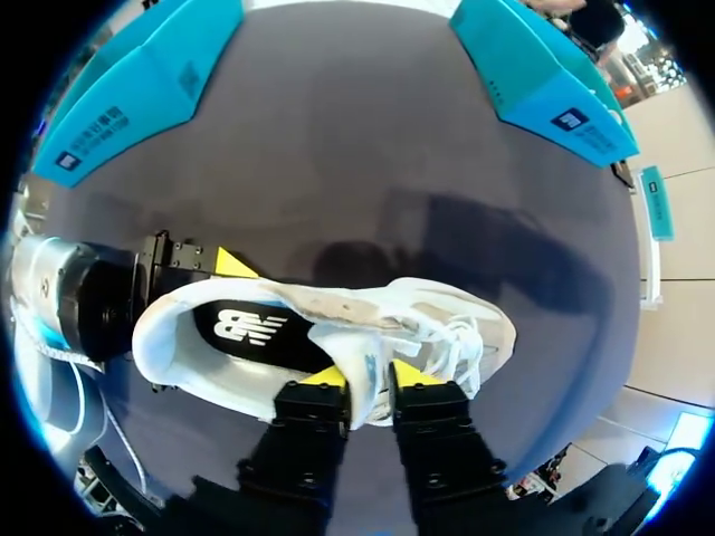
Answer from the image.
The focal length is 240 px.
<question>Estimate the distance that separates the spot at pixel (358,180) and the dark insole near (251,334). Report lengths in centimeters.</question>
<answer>That's roughly 16 cm.</answer>
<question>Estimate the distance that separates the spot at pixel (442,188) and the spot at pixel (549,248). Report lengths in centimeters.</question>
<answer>That's roughly 18 cm.</answer>
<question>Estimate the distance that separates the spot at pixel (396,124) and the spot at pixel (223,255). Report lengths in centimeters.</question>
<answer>That's roughly 21 cm.</answer>
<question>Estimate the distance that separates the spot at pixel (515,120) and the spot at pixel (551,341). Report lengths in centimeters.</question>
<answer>That's roughly 32 cm.</answer>
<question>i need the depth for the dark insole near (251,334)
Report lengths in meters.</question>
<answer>Depth: 0.16 m.</answer>
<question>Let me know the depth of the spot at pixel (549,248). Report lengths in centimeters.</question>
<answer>Roughly 26 cm from the viewpoint.</answer>
